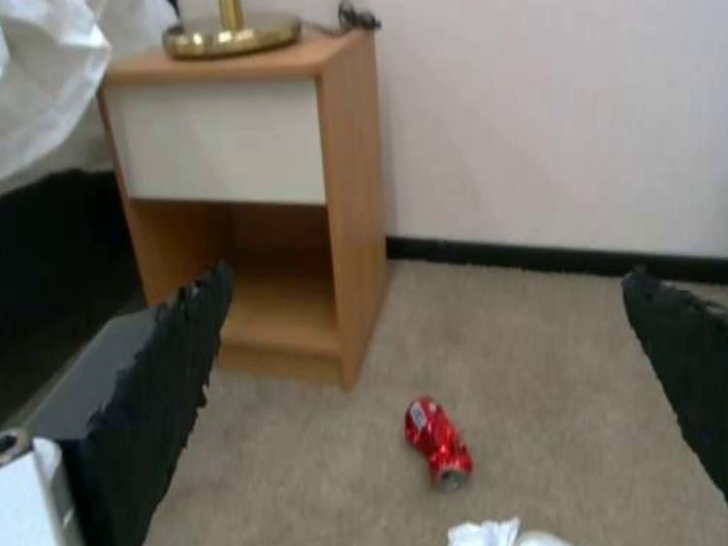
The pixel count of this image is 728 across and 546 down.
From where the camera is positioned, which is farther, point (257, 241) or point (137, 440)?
point (257, 241)

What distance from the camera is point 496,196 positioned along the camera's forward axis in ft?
3.46

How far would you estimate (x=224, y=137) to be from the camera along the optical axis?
744mm

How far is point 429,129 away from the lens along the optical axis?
1.05 meters

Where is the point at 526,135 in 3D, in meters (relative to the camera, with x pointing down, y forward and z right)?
(-0.219, 0.989, 0.347)

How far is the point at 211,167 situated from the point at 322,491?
42.0 cm

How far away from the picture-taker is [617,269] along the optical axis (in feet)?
3.38

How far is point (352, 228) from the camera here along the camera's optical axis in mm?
831

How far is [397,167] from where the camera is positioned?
1099mm

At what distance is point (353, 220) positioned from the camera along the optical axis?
2.722ft

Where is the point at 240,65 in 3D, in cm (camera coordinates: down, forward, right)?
(-22.7, 70.2, -17.8)

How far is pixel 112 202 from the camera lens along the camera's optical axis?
0.96 meters

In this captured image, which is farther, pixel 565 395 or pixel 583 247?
pixel 583 247

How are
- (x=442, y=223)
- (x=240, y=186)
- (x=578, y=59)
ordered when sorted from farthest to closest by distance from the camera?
(x=442, y=223), (x=578, y=59), (x=240, y=186)

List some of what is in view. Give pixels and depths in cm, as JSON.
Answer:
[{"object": "red can", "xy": [437, 442], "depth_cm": 70.7}, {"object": "carpet", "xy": [553, 359], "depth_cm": 88.0}]

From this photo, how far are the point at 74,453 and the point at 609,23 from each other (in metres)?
1.02

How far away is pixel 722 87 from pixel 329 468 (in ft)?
2.91

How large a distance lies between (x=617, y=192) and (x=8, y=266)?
1116 millimetres
